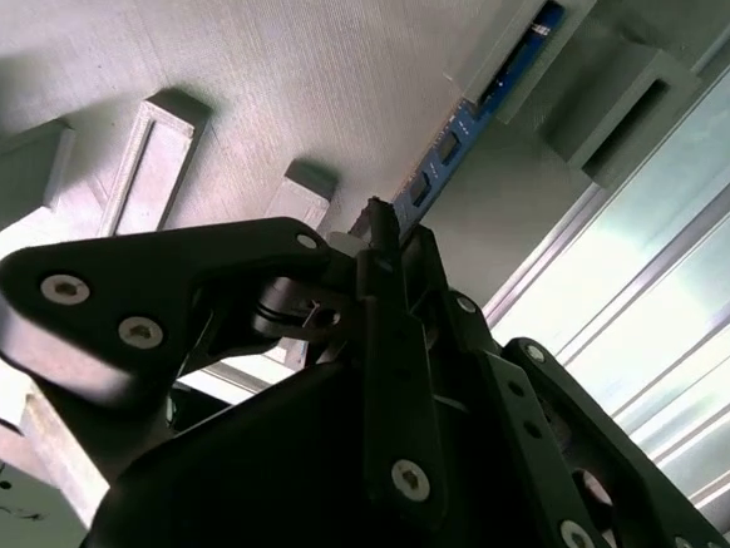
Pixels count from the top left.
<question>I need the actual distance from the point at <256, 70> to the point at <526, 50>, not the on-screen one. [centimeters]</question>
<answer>7.9 centimeters</answer>
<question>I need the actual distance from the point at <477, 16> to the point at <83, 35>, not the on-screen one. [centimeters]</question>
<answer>11.8 centimeters</answer>
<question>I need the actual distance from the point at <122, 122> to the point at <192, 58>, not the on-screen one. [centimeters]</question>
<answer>3.4 centimeters</answer>
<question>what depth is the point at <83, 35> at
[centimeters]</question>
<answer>14.9 centimeters</answer>
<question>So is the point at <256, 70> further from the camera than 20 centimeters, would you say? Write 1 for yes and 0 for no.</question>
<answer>0</answer>
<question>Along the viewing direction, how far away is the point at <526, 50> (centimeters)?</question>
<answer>12.6 centimeters</answer>
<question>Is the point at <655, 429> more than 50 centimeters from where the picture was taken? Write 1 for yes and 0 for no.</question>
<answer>0</answer>
